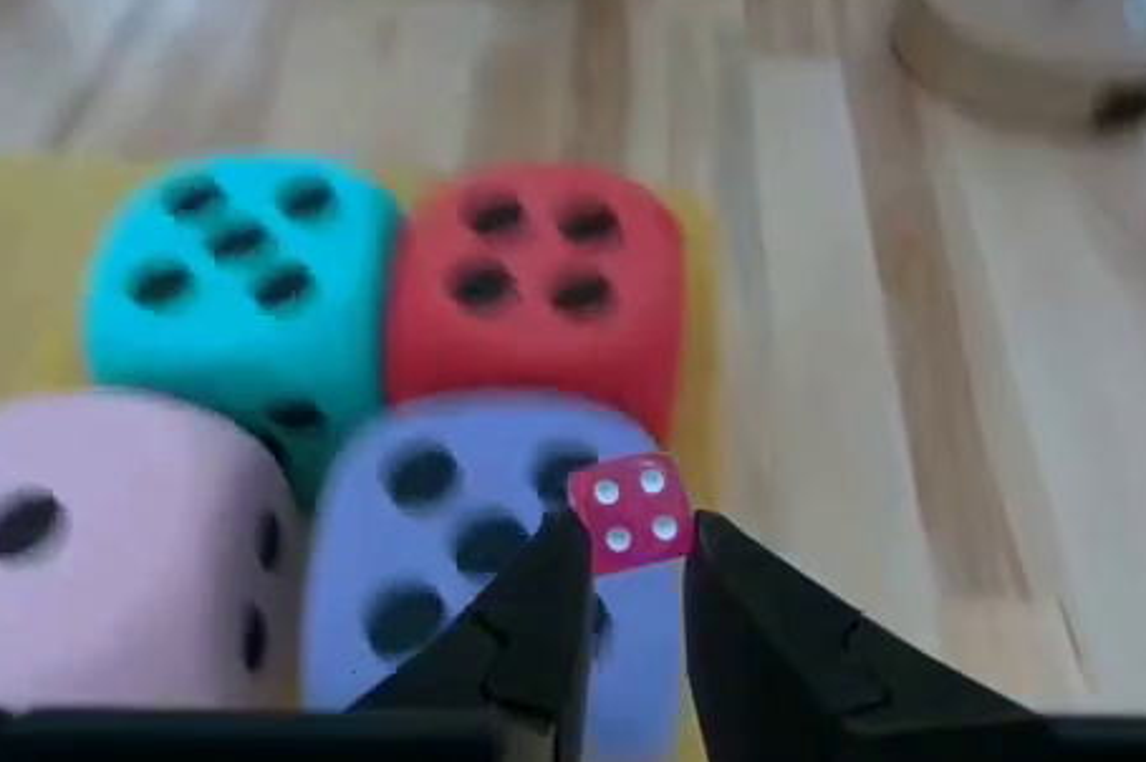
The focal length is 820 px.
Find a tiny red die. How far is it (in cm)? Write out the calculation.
Pixel: (632, 513)
Opposite edges: (619, 457), (644, 565)
Apparent span = √((644 − 619)² + (565 − 457)²) = 111 px
True span ≈ 1.4 cm
Depth = focal length × true span / apparent span = 820 × 1.4 / 111 = 10.3 cm
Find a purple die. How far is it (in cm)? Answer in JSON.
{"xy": [470, 553], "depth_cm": 17.3}
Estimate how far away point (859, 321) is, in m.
0.31
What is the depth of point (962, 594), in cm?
25.3
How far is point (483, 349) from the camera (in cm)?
20.5
